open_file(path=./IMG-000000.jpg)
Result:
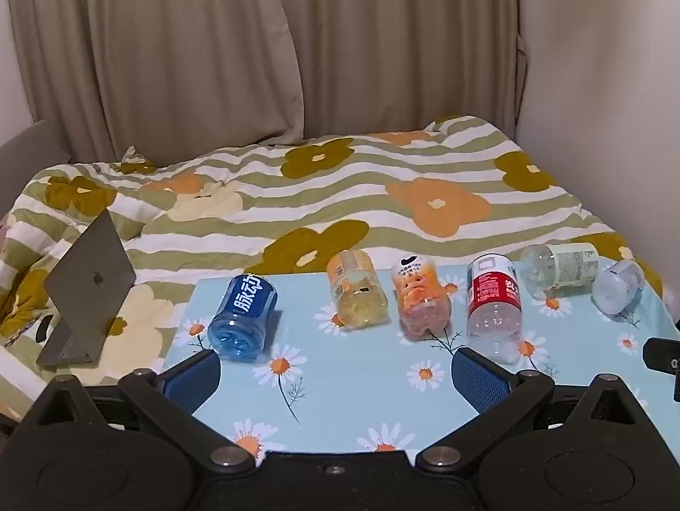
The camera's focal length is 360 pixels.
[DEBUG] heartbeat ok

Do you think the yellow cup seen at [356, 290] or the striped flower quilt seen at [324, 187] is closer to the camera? The yellow cup.
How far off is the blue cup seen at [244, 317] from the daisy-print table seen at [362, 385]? 14.6 cm.
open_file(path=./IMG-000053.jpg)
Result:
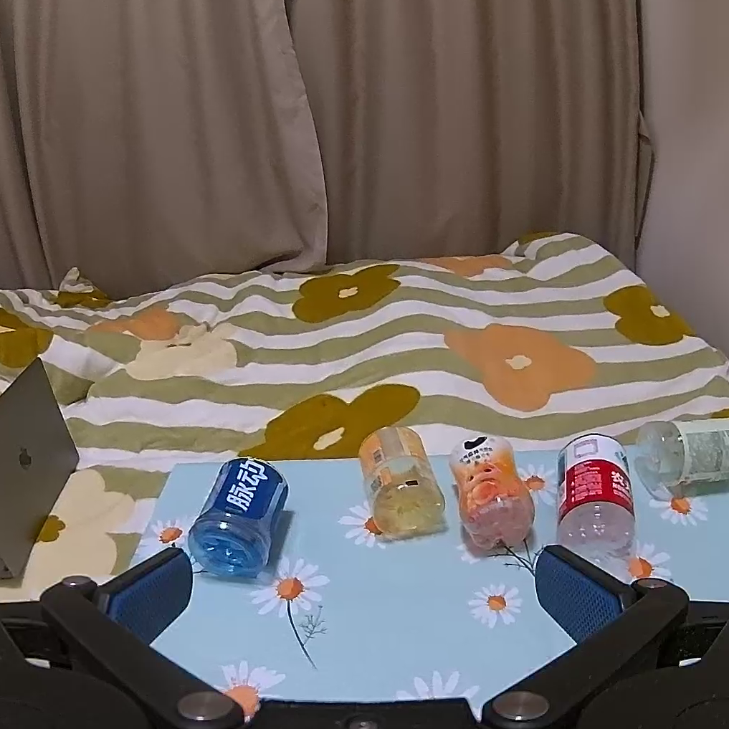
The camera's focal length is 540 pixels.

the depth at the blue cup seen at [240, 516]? 39.9 cm.
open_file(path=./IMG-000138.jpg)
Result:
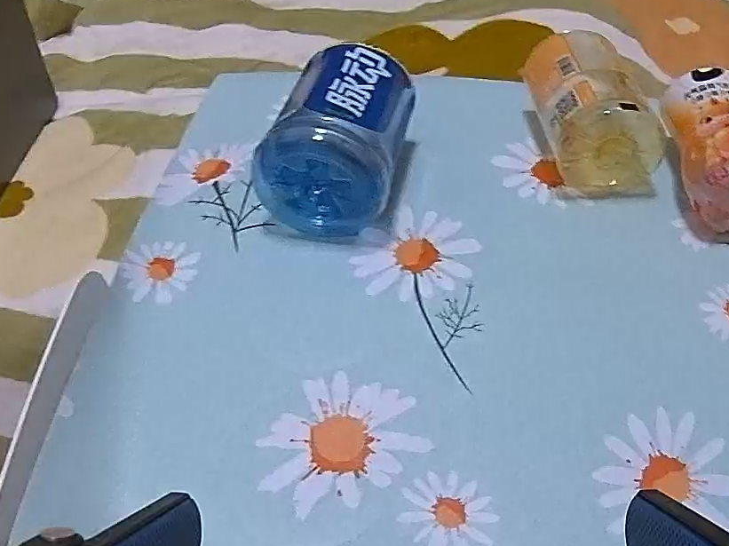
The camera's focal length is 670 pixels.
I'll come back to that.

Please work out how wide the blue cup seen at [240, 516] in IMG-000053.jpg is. 6.1 cm.
